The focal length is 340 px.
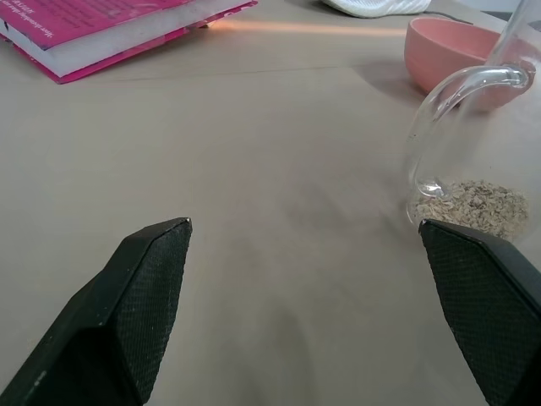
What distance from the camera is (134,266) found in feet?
0.219

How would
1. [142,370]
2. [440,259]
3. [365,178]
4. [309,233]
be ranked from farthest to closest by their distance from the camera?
[365,178] → [309,233] → [440,259] → [142,370]

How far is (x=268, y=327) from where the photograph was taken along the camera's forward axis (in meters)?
0.132

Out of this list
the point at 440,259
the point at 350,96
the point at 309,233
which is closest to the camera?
the point at 440,259

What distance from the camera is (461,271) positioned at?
0.262 ft

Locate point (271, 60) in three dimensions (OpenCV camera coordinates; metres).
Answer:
(0.000, -0.143, 0.336)

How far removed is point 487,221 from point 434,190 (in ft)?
0.115

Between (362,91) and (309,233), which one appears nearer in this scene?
(309,233)

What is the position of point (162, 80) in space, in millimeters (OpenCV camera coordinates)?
(-89, -100, 272)

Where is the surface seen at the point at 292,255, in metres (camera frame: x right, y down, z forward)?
(0.010, 0.025, 0.163)

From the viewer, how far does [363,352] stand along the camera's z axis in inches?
5.00

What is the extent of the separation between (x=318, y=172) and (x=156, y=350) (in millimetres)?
160

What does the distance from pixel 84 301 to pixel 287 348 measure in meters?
0.086

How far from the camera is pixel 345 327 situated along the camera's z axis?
0.446 feet

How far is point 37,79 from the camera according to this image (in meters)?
0.245

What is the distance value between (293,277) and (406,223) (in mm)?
80

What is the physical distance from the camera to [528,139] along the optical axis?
29.4cm

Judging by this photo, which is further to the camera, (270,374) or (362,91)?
(362,91)

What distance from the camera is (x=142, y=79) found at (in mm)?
269

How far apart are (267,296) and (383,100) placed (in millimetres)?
237

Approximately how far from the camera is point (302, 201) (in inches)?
7.58

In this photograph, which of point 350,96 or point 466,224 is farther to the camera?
point 350,96
